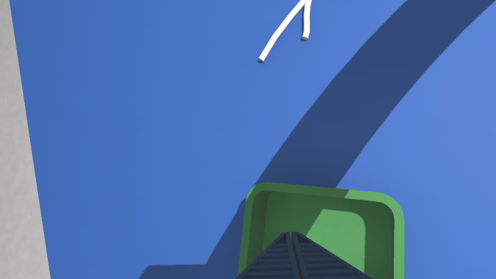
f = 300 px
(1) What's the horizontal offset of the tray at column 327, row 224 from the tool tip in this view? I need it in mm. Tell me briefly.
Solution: 42 millimetres right, roughly.
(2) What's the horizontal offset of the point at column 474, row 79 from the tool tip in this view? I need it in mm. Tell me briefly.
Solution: 165 millimetres right, roughly.
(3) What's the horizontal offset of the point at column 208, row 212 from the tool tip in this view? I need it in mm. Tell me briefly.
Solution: 69 millimetres left, roughly.
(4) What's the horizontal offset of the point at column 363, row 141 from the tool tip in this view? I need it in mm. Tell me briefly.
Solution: 76 millimetres right, roughly.
